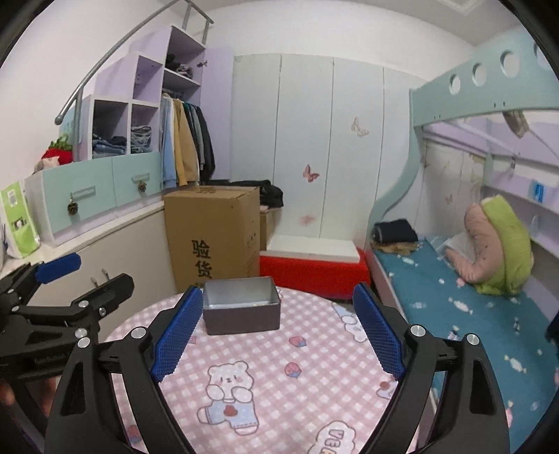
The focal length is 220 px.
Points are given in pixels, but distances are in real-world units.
(1) Based on this photo, what's the distance between the point at (352,282) and the point at (356,264)?
Solution: 0.13 meters.
(2) Based on this photo, what's the distance between the point at (214,333) and the point at (132,134)?
Solution: 1.09 meters.
(3) Based on this photo, what's the distance between the point at (369,350) and the point at (344,240)?
Solution: 1.40 meters.
(4) Work out whether the point at (354,117) or the point at (132,134) is the more distant one.
Solution: The point at (354,117).
